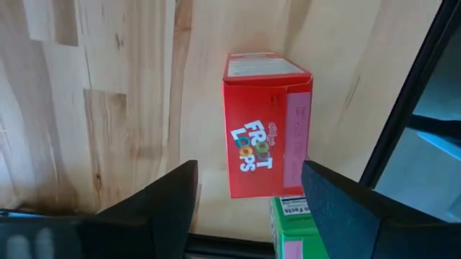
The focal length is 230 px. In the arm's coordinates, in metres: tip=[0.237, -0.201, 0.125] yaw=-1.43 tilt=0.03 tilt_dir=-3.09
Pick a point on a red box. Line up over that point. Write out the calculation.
Red box: at (257, 137)
Where the gripper would land: (251, 156)
Error right in the image ~ 0.004 m
Error up in the image ~ 0.012 m
Image right, in the arm's axes = (cos(yaw), sin(yaw)) = (cos(-1.43), sin(-1.43)) = (0.140, -0.990)
Image up, in the arm's axes = (-sin(yaw), cos(yaw)) = (0.990, 0.140)
Move = error right * image right + error up * image up = 0.004 * (0.140, -0.990) + 0.012 * (0.990, 0.140) = (0.012, -0.002) m
New position = tip + move = (0.237, -0.201) + (0.012, -0.002) = (0.249, -0.203) m
Length of the move = sqrt(0.012**2 + (-0.002)**2) = 0.012 m
Lined up already (within 0.02 m)? 0.012 < 0.02, so yes
